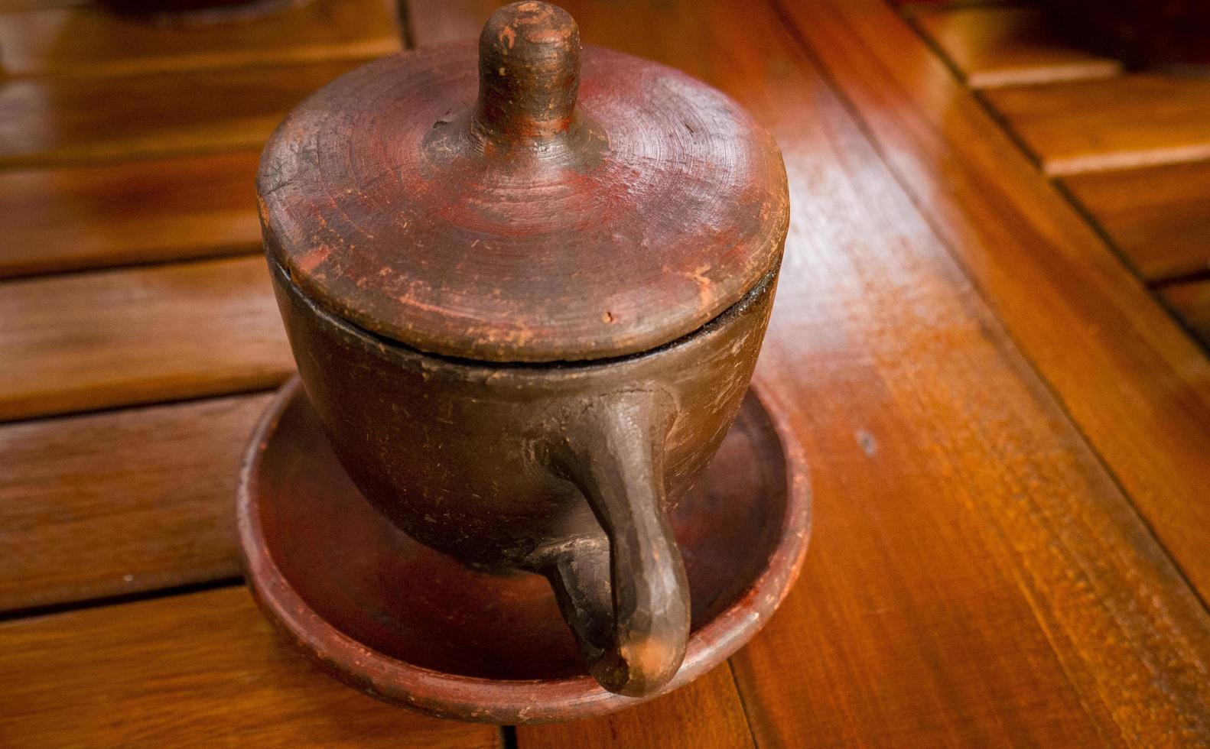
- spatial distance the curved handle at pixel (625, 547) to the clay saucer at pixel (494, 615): 0.083m
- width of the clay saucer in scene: 0.136m
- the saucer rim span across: 0.117m
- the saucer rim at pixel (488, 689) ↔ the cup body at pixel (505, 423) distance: 0.063m
